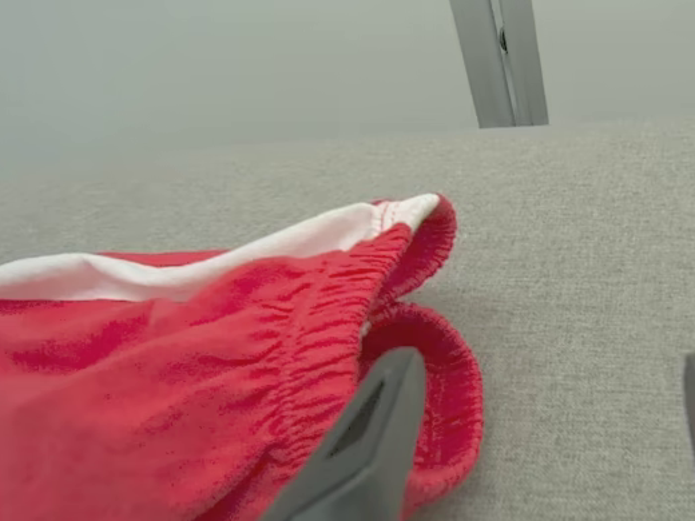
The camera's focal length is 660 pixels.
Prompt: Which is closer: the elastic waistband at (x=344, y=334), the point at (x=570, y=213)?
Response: the elastic waistband at (x=344, y=334)

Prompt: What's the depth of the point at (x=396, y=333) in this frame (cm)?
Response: 19.8 centimetres

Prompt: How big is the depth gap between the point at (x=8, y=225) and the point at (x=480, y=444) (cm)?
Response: 26.1 centimetres

